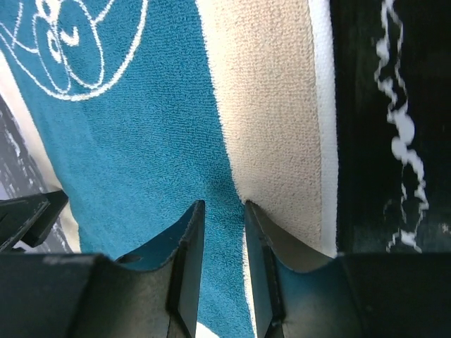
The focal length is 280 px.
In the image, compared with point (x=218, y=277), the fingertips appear higher.
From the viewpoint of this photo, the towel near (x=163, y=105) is 156 mm away.
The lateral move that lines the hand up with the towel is 35 mm left.
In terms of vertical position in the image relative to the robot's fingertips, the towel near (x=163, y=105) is further up.
